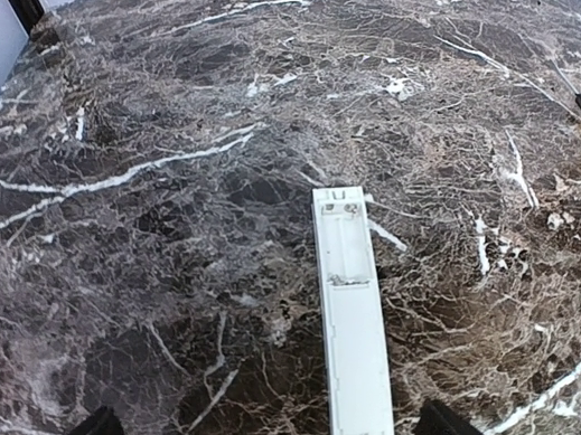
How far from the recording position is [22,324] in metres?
0.204

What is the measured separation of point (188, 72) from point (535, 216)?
297 millimetres

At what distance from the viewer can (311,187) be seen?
0.815ft

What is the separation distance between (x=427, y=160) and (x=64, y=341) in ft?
0.882

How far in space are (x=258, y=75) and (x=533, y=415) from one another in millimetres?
314

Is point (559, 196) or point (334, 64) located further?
point (334, 64)

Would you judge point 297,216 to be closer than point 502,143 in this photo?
Yes

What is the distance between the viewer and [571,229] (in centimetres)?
23.0

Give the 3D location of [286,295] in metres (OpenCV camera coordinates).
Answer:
(-0.002, 0.044, 0.215)

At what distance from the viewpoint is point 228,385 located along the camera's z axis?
19.1 centimetres

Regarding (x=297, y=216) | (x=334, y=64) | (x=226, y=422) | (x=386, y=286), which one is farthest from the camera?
(x=334, y=64)

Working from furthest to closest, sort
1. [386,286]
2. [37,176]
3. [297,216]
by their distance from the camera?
[37,176] → [297,216] → [386,286]

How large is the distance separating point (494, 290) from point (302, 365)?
0.126m

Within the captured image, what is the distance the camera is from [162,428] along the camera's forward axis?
178 millimetres

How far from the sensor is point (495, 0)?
37.4 cm

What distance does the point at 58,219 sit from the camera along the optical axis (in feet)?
0.790

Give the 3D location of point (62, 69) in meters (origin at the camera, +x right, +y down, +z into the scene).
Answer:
(-0.230, -0.153, 0.324)

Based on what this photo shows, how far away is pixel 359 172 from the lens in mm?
253

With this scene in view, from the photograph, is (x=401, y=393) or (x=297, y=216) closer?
(x=401, y=393)

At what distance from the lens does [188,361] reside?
0.646ft

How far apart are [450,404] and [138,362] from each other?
17.7 cm

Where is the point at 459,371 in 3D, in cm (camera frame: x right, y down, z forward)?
(9.7, 8.6, 19.1)

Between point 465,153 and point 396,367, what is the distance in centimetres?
16.0
